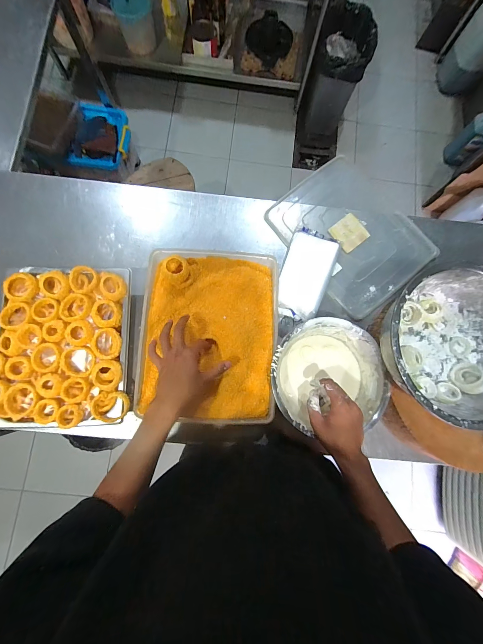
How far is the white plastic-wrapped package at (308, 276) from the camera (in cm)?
63.2
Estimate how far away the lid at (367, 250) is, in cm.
66.2
